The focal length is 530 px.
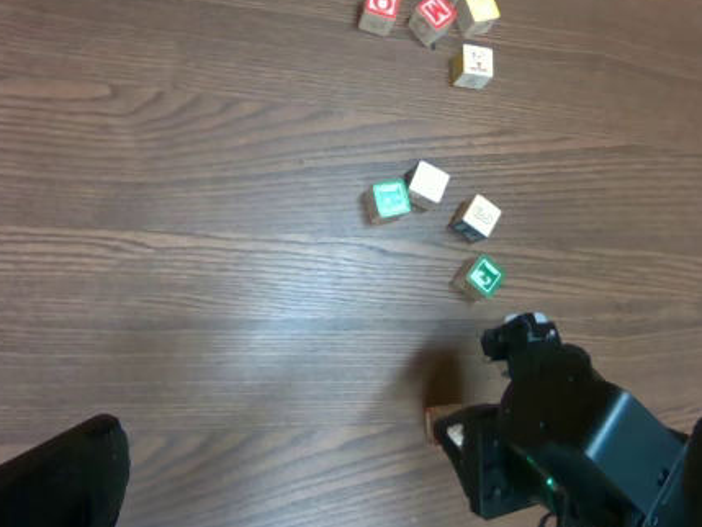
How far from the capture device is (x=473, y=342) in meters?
0.492

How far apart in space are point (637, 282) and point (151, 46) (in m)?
0.521

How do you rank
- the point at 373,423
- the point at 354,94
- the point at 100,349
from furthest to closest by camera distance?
the point at 354,94, the point at 373,423, the point at 100,349

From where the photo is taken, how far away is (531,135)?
0.534m

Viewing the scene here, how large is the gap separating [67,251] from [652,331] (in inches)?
21.77

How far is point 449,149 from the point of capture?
513 mm

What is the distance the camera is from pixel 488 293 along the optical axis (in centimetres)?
46.9

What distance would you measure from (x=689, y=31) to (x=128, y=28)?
619mm

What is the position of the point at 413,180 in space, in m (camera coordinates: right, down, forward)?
(0.056, -0.073, 0.467)

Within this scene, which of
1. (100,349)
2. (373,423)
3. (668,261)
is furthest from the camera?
(668,261)

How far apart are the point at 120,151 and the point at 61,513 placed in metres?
0.424

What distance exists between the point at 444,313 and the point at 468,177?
5.35 inches

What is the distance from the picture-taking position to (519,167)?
0.526 meters

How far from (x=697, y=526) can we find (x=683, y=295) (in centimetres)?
55.9

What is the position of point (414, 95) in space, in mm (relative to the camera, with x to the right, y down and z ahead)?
(63, -163, 513)

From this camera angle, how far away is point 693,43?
23.62 inches

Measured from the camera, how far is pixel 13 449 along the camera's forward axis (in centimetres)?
40.7

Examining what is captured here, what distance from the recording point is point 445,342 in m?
0.487

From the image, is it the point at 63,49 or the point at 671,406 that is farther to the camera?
the point at 671,406

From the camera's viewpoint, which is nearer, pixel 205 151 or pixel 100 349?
pixel 100 349

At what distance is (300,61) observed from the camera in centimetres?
49.3

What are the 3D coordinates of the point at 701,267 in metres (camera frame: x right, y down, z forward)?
(0.391, 0.005, 0.558)

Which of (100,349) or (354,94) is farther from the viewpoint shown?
(354,94)
